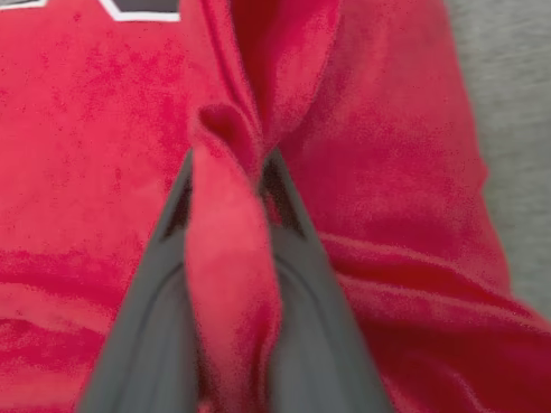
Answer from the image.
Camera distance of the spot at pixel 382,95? I'd say 13.4 centimetres.
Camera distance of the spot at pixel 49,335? I'd say 16.6 centimetres.
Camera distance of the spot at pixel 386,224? I'd say 13.5 centimetres.
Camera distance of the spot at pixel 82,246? I'd say 16.1 centimetres.
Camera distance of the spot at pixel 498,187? I'd say 14.3 centimetres.
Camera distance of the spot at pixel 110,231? I'd say 15.9 centimetres.
